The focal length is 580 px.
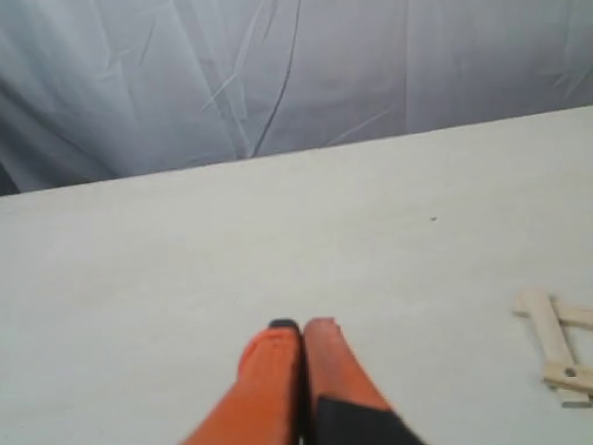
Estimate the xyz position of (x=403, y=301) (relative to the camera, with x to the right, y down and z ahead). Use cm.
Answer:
(9.0, 6.6, 49.1)

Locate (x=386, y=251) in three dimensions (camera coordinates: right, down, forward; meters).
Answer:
(0.086, 0.028, 0.550)

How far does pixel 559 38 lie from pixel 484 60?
0.377 feet

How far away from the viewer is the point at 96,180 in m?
0.945

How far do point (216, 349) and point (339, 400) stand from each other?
38.7 centimetres

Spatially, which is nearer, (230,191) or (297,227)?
(297,227)

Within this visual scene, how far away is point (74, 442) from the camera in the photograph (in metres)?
0.397

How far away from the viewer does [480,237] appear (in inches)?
22.10

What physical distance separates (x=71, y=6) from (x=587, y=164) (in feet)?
2.162

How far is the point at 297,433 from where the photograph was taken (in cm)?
9.9

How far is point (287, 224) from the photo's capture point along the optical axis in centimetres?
60.1

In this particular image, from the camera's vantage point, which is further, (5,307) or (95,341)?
(5,307)

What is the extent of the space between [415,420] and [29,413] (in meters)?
0.270

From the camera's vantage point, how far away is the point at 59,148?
3.006 ft

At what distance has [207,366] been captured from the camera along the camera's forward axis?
444mm

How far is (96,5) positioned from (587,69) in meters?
0.729

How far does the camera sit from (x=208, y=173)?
2.307 ft

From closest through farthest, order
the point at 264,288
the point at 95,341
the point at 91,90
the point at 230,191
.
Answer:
the point at 95,341 < the point at 264,288 < the point at 230,191 < the point at 91,90

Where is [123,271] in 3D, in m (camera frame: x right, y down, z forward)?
(-0.164, 0.047, 0.552)

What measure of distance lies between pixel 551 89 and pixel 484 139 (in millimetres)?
260

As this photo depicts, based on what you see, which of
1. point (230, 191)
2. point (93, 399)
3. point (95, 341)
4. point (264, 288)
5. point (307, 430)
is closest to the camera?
point (307, 430)

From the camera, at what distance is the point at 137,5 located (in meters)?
0.742

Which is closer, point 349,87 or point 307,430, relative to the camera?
point 307,430
